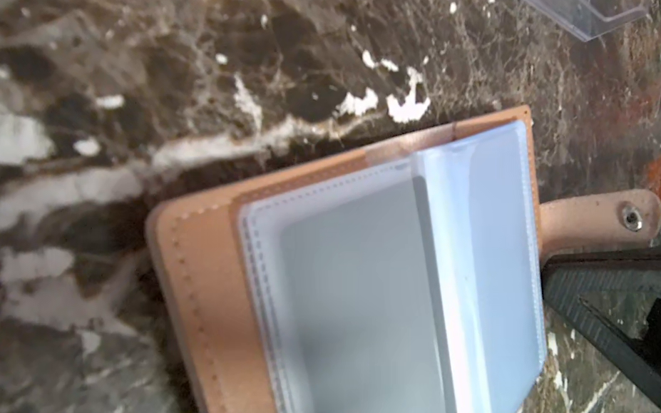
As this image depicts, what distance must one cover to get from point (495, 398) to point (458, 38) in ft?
0.380

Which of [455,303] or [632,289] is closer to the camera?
[455,303]

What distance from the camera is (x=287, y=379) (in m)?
0.099

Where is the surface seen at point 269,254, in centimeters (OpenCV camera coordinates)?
(-1.1, 0.9, 9.7)

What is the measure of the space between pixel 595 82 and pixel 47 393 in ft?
0.945

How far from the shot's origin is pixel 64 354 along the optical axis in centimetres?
8.1

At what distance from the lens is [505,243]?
164mm

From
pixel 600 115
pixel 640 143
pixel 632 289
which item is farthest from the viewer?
pixel 640 143

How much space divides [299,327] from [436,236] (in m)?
0.052

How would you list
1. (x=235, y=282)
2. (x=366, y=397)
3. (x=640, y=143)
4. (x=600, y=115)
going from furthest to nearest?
(x=640, y=143), (x=600, y=115), (x=366, y=397), (x=235, y=282)

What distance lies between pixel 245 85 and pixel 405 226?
0.050 metres

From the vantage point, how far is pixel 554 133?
0.223 metres

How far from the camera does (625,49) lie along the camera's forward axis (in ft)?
1.023

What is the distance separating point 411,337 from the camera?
0.411ft

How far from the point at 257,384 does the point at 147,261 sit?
0.030m

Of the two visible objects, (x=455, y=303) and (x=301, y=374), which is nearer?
(x=301, y=374)

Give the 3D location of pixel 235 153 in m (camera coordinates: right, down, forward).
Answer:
(-0.019, -0.010, 0.104)

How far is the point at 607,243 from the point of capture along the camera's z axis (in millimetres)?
190

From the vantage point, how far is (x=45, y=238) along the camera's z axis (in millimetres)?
81

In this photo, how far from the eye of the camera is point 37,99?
0.268 ft

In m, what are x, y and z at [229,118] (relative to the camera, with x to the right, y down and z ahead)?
(-0.020, -0.016, 0.104)

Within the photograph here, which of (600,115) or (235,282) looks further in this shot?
(600,115)
